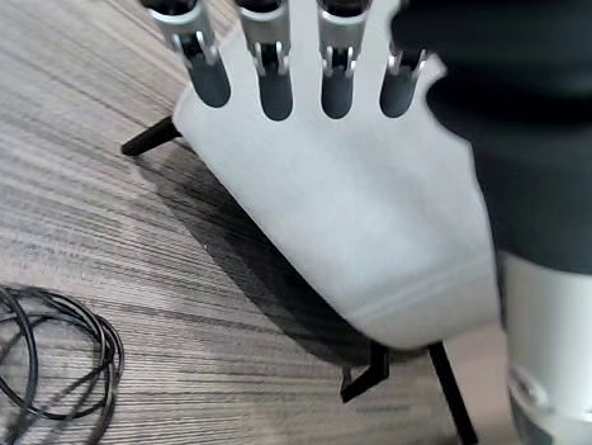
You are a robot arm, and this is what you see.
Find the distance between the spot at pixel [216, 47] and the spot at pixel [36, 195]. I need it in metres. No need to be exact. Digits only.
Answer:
0.49
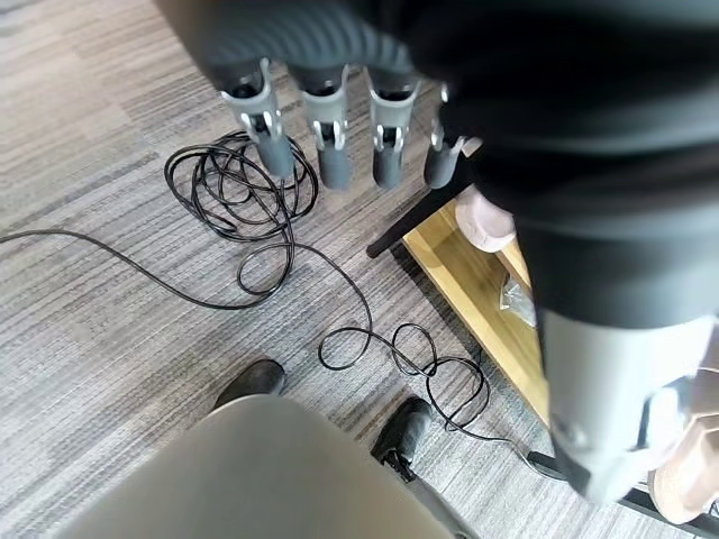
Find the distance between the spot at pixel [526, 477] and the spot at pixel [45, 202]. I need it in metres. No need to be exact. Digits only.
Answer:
0.97
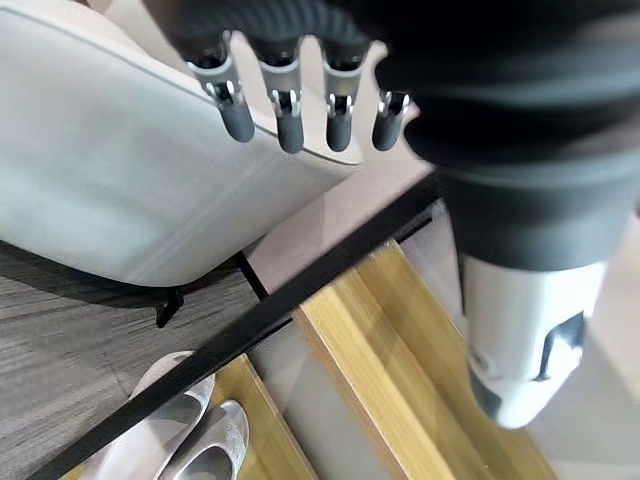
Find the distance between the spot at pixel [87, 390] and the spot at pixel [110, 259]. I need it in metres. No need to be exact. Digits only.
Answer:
0.30
